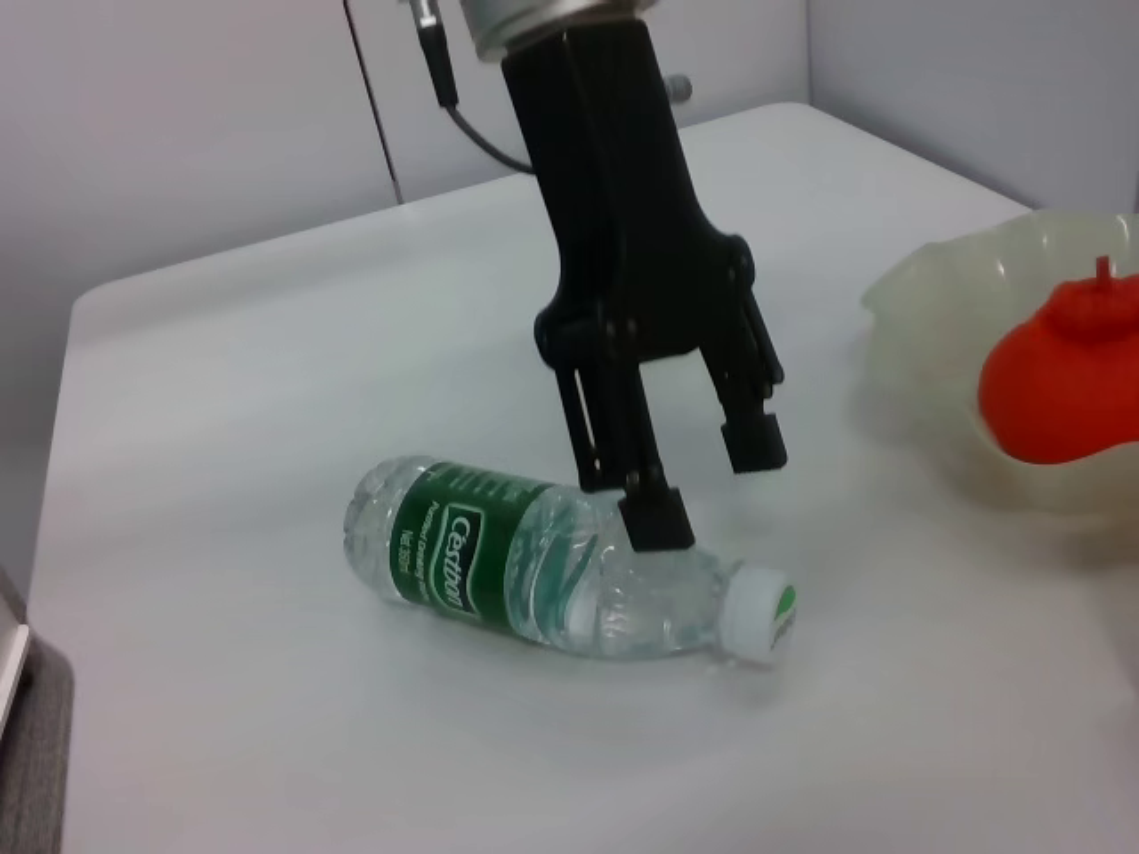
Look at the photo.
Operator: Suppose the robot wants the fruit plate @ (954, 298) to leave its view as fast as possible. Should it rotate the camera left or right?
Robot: left
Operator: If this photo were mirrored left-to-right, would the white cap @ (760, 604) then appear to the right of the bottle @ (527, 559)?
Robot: no
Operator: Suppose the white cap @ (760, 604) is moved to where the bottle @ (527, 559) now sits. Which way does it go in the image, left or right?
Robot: left
